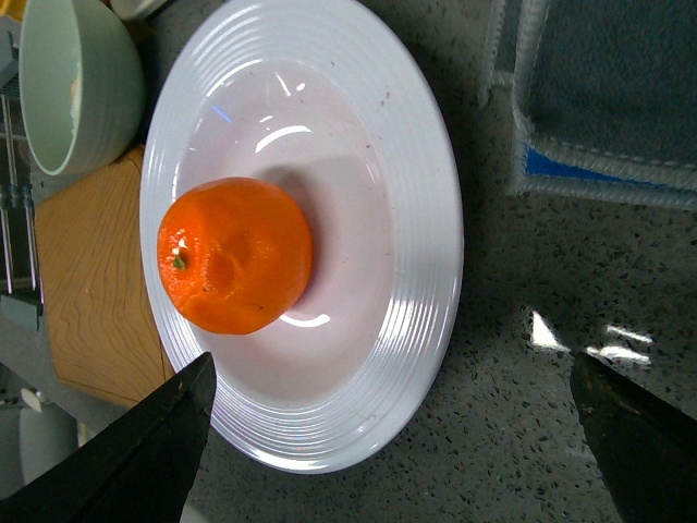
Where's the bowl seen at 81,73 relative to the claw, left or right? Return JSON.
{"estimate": "left"}
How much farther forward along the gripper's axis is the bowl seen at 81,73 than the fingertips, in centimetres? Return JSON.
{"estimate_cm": 21.5}
